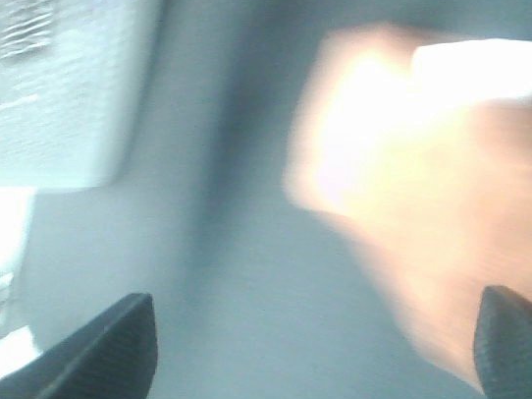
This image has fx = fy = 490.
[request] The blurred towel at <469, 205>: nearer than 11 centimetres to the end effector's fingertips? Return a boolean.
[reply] False
